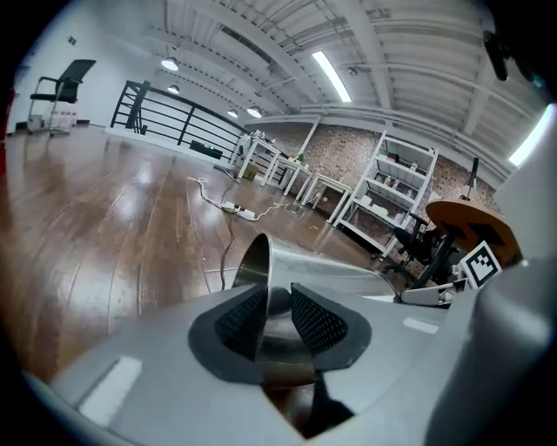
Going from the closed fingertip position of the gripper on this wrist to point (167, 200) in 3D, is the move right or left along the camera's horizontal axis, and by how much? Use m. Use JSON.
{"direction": "left", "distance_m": 0.547}

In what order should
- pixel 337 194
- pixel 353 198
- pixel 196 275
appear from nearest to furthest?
pixel 196 275, pixel 353 198, pixel 337 194

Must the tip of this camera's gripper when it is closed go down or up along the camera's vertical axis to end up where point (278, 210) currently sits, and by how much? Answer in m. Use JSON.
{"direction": "up", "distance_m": 0.155}

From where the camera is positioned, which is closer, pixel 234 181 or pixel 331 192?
pixel 234 181

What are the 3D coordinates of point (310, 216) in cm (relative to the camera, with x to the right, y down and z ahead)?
(50.3, -5.2, 199.2)

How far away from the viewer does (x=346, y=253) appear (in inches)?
45.97

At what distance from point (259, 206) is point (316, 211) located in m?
2.012

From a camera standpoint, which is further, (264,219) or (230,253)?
(264,219)

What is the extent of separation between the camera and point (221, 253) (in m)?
0.436

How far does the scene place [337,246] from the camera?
1229 mm

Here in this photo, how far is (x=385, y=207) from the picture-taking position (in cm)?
213.9

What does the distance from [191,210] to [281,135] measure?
198.92 inches

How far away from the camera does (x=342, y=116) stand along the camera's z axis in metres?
2.885

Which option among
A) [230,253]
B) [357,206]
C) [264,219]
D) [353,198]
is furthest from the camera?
[357,206]

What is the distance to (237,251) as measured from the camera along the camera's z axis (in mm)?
487

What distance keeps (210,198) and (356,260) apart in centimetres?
136.7

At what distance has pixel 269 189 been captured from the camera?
257.7 centimetres

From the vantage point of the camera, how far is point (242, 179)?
6.999ft

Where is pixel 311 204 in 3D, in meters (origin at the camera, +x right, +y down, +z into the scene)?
(0.889, -0.414, 3.416)

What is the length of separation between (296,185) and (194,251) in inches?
146.17

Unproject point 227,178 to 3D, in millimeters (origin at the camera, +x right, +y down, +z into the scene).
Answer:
(-688, -574, 1700)

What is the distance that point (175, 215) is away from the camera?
18.67 inches

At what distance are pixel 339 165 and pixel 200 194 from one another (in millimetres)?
3158

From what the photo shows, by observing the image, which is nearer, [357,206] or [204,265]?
[204,265]

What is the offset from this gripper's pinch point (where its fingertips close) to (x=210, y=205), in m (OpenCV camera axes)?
(-0.404, -0.140, 0.611)

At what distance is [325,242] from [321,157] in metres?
2.946

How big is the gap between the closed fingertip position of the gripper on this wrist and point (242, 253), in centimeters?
41.2
